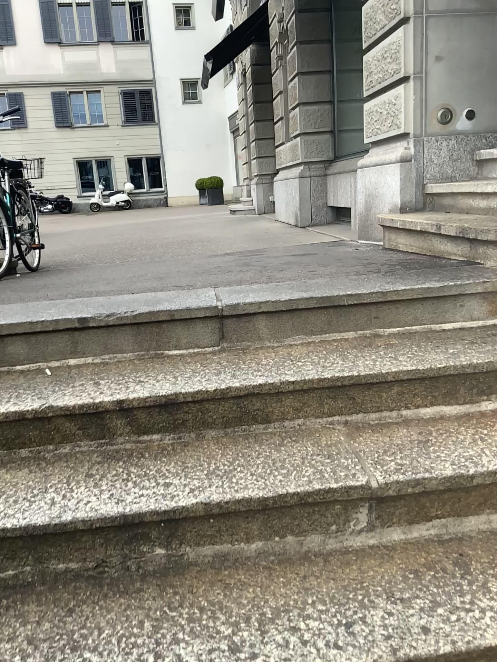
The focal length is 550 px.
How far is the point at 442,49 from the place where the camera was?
3.24 meters

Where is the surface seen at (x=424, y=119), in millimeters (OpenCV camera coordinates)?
(1061, -1228, 3303)

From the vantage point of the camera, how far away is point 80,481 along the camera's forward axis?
1.43 meters

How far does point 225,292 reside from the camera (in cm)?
204

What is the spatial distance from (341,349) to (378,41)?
265 cm

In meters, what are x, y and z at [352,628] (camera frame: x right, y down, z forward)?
(0.22, 0.63, 1.14)

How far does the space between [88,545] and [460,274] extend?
1.57m

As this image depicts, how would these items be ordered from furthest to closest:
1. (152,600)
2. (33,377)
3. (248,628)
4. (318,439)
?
(33,377)
(318,439)
(152,600)
(248,628)

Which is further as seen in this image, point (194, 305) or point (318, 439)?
point (194, 305)

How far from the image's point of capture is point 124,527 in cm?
137

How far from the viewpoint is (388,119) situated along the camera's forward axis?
3.60 meters

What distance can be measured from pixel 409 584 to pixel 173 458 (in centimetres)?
67

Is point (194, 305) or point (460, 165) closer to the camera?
point (194, 305)

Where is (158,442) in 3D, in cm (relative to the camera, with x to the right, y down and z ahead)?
(-26, 35, 162)

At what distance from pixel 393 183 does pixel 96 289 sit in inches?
84.7

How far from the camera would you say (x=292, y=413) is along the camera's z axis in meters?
1.67

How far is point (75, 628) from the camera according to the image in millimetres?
1212

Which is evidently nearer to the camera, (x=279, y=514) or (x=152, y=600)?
(x=152, y=600)

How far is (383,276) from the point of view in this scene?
6.93ft

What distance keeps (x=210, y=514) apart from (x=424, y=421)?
699 mm

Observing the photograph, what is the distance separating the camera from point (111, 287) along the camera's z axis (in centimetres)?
238

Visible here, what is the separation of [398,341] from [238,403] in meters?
0.63

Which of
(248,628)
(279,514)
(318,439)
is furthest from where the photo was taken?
(318,439)
